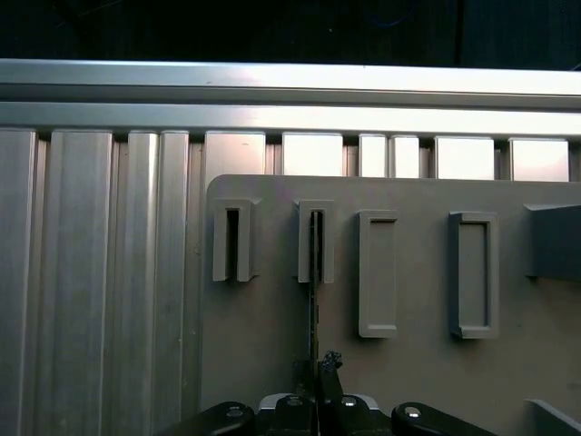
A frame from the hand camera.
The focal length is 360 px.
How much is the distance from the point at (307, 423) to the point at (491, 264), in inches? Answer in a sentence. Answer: The distance from the point at (307, 423) to the point at (491, 264) is 4.6 in.
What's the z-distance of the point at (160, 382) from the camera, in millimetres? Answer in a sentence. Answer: The point at (160, 382) is at a depth of 176 mm.
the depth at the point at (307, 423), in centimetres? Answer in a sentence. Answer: The depth of the point at (307, 423) is 10.0 cm.
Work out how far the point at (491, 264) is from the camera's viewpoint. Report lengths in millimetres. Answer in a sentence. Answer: The point at (491, 264) appears at a camera distance of 166 mm.
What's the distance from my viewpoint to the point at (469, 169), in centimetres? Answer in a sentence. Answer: Seen from the camera, the point at (469, 169) lies at a depth of 18.4 cm.
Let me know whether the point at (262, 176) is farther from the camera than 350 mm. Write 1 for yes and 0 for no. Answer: 0
